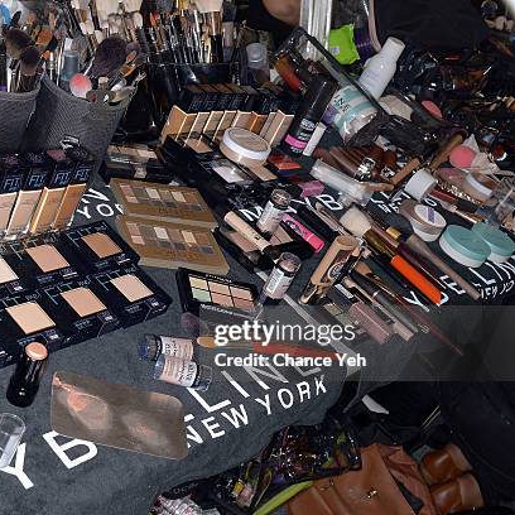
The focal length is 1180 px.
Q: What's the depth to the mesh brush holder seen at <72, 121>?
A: 127.5 cm
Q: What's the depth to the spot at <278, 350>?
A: 126.4 cm
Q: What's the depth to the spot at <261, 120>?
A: 161.0 cm
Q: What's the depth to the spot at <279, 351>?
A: 126.3 cm
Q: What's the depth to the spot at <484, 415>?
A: 148.0 cm
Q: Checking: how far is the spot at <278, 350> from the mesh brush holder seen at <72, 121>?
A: 33.1 cm
